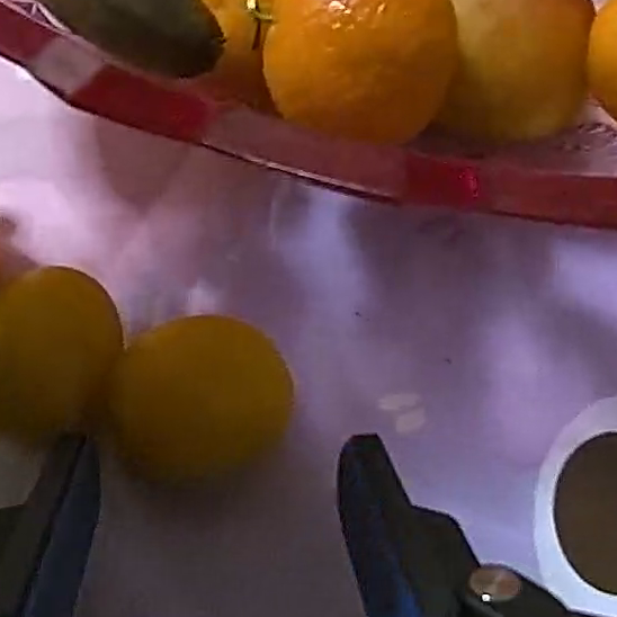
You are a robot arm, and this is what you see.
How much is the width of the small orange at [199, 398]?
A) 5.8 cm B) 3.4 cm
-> B
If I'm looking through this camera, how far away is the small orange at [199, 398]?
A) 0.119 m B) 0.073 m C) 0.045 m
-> A
